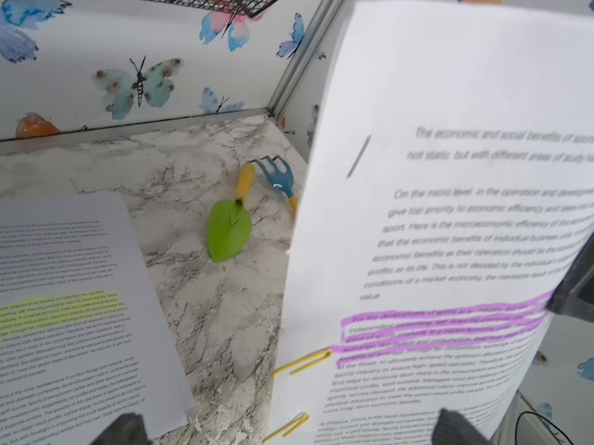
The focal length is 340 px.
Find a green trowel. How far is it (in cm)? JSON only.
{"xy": [228, 226], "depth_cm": 53.6}
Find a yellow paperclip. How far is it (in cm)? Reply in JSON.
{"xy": [300, 419], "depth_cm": 17.9}
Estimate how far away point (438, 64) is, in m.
0.092
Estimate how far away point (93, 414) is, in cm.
34.2
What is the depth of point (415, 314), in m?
0.147
